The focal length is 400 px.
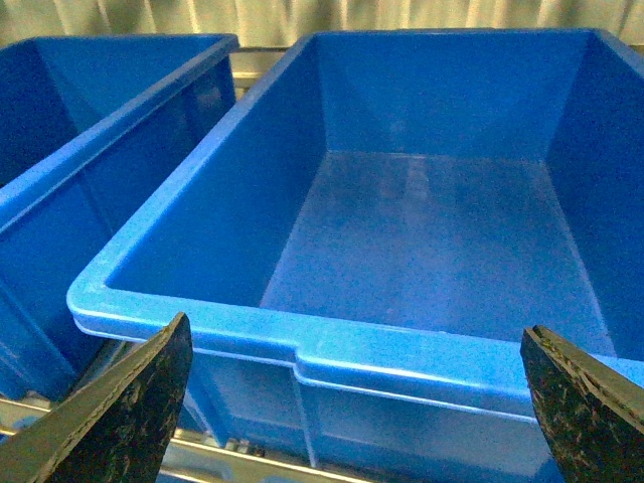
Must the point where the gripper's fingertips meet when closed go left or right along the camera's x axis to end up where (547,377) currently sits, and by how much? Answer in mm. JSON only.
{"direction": "right", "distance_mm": 41}

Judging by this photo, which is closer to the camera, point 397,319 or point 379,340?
point 379,340

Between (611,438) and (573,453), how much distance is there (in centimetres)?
1.2

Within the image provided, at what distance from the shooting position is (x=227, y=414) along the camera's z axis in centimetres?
24.7

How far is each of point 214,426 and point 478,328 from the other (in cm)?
24.4

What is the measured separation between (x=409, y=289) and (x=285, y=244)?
0.149 meters

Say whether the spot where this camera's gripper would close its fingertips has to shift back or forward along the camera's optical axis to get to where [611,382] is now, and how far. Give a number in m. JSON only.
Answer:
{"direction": "back", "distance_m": 0.028}

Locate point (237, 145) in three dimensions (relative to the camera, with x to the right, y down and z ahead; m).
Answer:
(-0.067, -0.081, 0.325)

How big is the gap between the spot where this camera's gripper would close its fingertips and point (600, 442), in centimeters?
5.3

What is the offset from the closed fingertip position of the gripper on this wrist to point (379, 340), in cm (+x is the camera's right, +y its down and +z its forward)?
(1.4, 1.3, 4.9)

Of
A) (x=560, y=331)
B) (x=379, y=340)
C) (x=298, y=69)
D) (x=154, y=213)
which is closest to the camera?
(x=379, y=340)

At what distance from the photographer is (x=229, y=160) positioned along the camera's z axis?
0.311 meters

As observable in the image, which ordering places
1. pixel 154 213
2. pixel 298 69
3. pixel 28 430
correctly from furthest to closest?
pixel 298 69 > pixel 154 213 > pixel 28 430

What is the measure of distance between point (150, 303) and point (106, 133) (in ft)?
0.671

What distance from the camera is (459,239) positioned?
46.2 centimetres

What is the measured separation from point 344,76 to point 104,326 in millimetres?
491

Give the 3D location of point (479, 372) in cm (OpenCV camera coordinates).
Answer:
(5.4, 4.4, 13.7)

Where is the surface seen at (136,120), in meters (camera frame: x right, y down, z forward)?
(-0.160, -0.109, 0.346)

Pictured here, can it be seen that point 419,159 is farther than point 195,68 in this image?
Yes

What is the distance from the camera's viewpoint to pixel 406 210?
51.0 cm

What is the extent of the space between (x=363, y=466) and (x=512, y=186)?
1.398 ft

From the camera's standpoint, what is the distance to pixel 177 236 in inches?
9.62

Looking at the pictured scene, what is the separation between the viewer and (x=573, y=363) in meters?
0.079

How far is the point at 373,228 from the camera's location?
486 millimetres

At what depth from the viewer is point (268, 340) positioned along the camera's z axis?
0.506ft

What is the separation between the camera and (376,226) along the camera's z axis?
490 mm

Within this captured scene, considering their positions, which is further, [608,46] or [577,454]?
[608,46]
